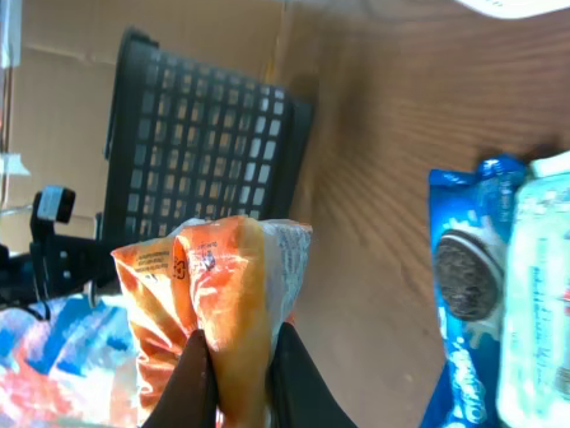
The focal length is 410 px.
Straight-line distance, the orange packet seen at (211, 280) to the spot at pixel (424, 312)? [inches] Answer in a sentence. A string stretched from the orange packet seen at (211, 280) to the spot at pixel (424, 312) would measure 9.3 inches.
How much distance separates the camera from the orange packet seen at (211, 280)? [inches] Answer in a sentence. The camera sees the orange packet seen at (211, 280) at a depth of 3.4 inches.
What's the camera's distance to the spot at pixel (489, 367)? [inches] Answer in a sentence. The spot at pixel (489, 367) lies at roughly 7.8 inches from the camera.
